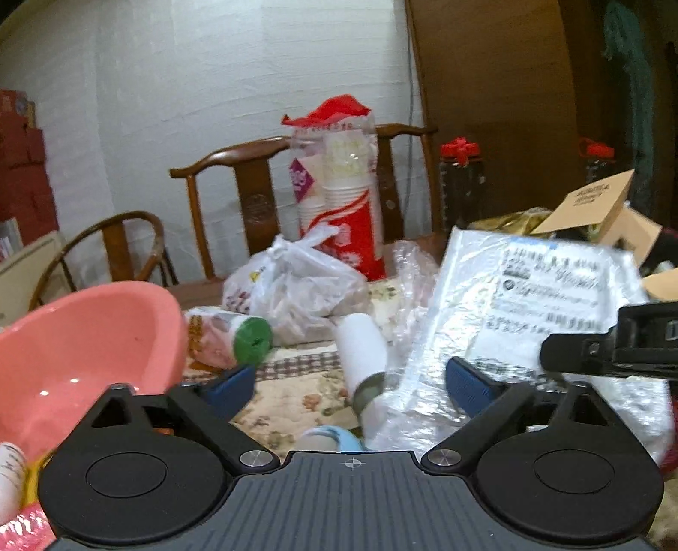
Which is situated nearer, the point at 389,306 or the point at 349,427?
the point at 349,427

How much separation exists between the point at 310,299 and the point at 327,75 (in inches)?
44.69

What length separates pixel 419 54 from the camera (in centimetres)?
110.7

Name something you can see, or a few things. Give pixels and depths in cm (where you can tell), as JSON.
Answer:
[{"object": "white roll", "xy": [361, 349], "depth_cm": 21.4}, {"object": "green-capped tube", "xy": [248, 341], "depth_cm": 27.1}, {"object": "pink basin", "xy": [76, 349]}, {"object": "white plastic bag", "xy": [295, 289], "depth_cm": 32.3}]

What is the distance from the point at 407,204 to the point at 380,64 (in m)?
0.634

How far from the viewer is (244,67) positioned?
0.994m

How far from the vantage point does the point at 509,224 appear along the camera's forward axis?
31.4 cm

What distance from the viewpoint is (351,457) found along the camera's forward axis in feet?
0.195

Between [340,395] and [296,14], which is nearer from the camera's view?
[340,395]

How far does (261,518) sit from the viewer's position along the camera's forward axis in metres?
0.041

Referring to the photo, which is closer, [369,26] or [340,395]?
[340,395]

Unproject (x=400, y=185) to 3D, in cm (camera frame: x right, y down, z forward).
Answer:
(25.7, -38.3, 130.7)

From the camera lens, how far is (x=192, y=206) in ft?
2.799

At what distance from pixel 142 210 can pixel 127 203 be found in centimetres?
15.6

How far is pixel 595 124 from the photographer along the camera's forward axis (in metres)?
0.559

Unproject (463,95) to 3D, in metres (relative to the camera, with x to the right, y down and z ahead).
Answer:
(0.443, -0.661, 0.970)

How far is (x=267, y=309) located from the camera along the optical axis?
0.313 m

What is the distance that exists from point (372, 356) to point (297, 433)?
7.8cm
